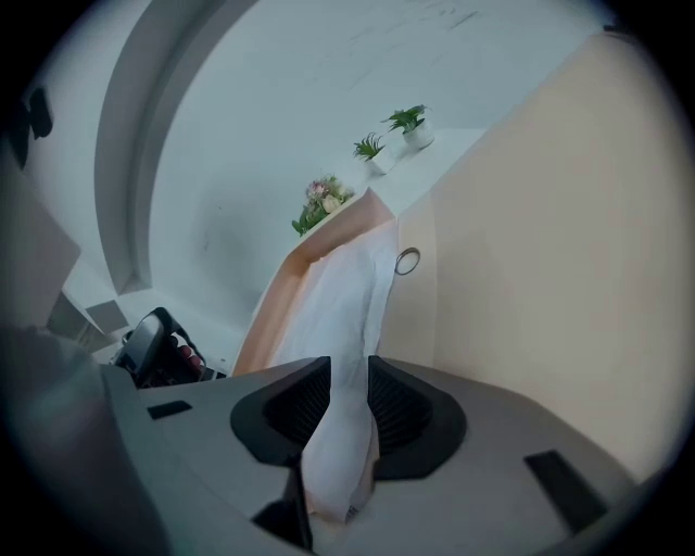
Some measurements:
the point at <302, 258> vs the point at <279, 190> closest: the point at <302, 258>
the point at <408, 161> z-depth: 27.5cm
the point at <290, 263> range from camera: 29.7cm
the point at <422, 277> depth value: 12.9cm
